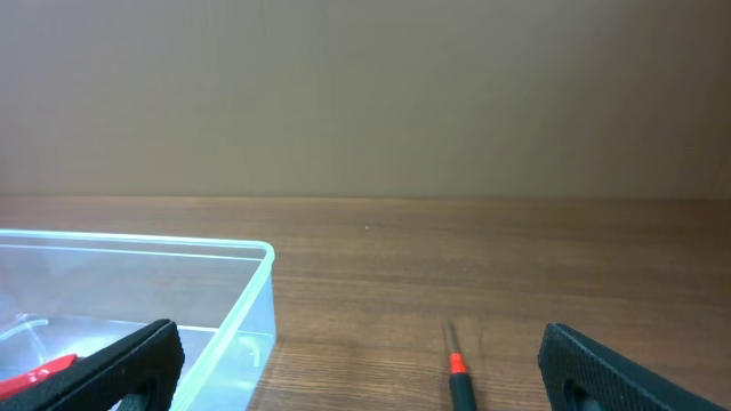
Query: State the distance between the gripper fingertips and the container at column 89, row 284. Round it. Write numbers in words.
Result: Thirty-eight centimetres
